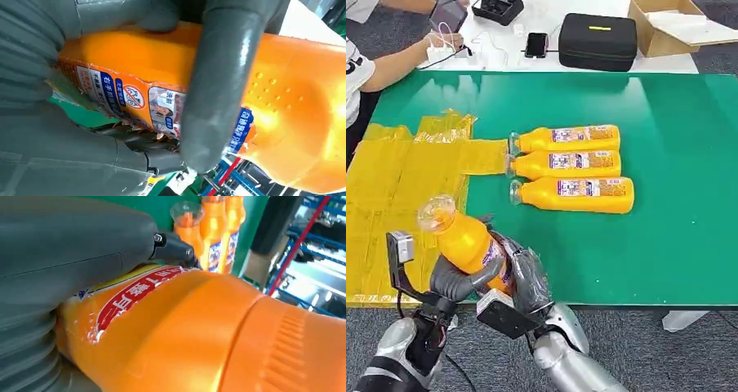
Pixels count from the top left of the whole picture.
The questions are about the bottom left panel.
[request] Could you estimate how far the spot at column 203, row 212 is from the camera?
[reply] 0.318 metres.
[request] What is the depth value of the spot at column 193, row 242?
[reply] 0.323 metres.
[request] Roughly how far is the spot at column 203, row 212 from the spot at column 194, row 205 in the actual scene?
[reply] 0.023 metres.
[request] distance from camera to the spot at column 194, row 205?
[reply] 0.324 metres.
